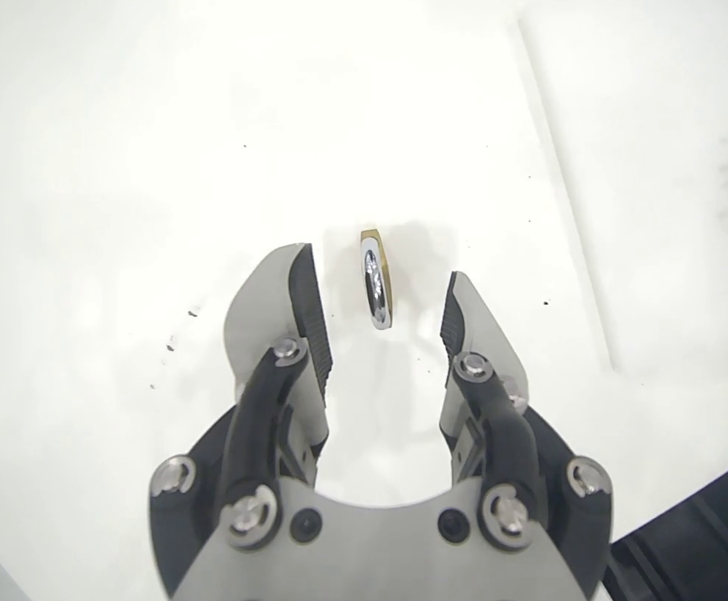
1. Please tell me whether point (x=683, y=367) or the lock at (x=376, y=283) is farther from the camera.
point (x=683, y=367)
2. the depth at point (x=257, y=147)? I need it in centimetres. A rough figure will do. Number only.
18
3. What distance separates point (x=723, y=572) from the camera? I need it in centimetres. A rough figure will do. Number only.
54
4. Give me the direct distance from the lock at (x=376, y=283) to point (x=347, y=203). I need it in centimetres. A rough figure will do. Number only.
7
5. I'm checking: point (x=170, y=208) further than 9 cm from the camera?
Yes
